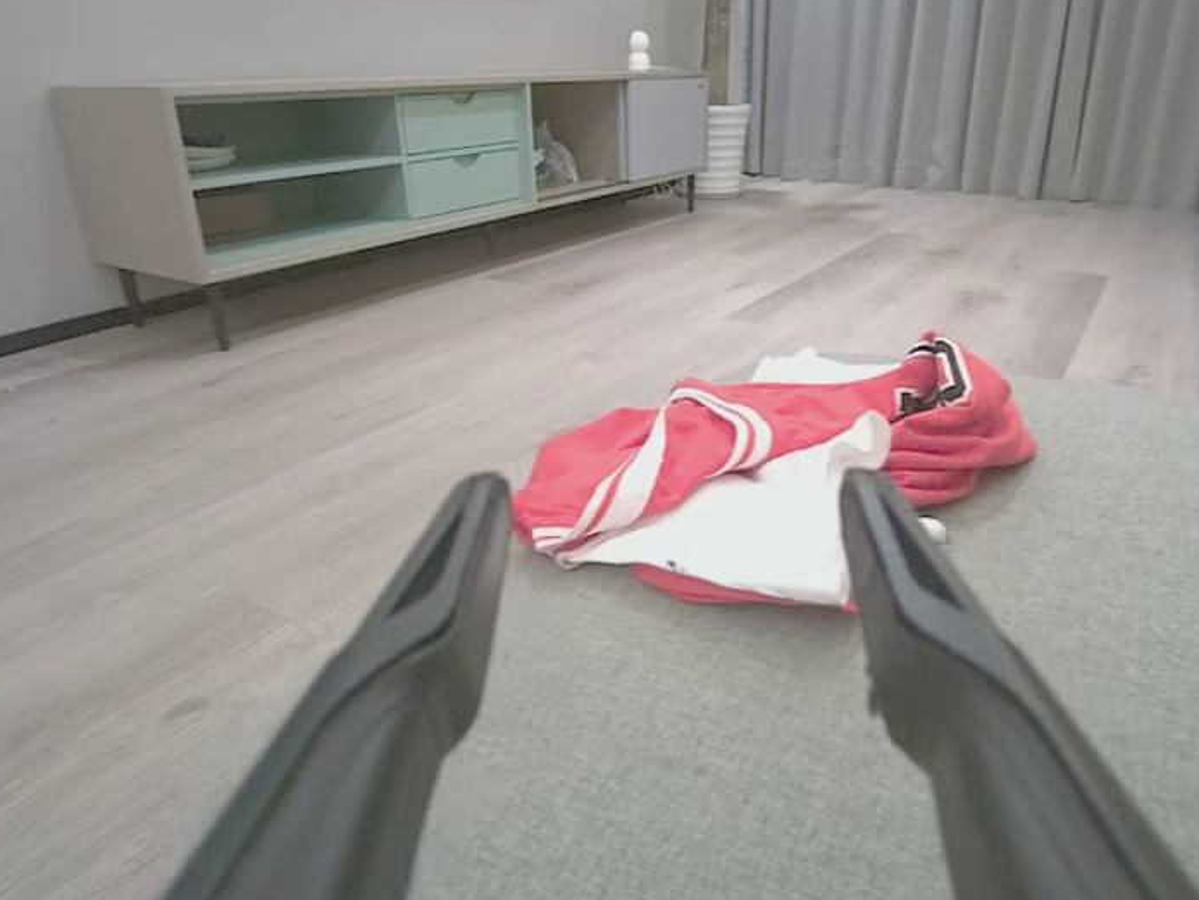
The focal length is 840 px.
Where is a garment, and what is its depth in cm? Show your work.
Location: (681, 490)
Edge pixels: (539, 548), (1025, 429)
Size in the image = √((1025 - 539)² + (548 - 429)²) = 500 px
Real size ≈ 22.0 cm
Depth = focal length · real size / size in the image = 840 · 22.0 / 500 = 37.0 cm
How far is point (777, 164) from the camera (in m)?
4.006
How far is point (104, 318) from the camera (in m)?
1.823
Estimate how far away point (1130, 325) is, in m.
1.858
